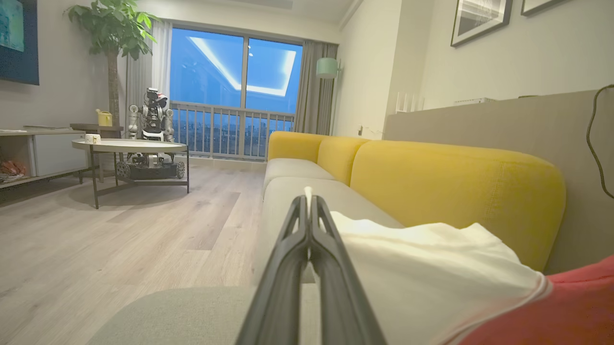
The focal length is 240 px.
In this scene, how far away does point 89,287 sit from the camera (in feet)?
2.814

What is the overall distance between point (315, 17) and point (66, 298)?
3641 millimetres

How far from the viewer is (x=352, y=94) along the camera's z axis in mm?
2611

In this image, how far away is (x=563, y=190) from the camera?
1.974 feet

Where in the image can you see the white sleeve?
[421,269]

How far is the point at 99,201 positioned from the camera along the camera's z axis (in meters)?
1.687

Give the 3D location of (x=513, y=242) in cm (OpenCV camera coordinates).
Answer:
(57.0, 21.0, 61.7)

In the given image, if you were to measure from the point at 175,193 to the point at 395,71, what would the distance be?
205.0 cm

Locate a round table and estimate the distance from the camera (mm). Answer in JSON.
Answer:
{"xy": [129, 145], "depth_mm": 1586}

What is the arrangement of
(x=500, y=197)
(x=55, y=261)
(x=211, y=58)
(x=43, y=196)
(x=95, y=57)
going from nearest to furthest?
(x=500, y=197) < (x=55, y=261) < (x=43, y=196) < (x=95, y=57) < (x=211, y=58)

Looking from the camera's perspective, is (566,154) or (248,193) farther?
(248,193)

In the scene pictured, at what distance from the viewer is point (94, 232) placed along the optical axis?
1.258 m

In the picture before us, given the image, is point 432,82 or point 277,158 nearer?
point 432,82

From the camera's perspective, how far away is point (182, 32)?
321.8cm

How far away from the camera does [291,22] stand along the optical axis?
10.448 ft

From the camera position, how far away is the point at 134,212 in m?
1.547

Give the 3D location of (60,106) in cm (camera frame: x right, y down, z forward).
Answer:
(-220.4, -53.5, 201.3)

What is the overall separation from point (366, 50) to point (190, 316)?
2522 mm

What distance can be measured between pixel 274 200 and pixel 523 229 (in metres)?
0.867
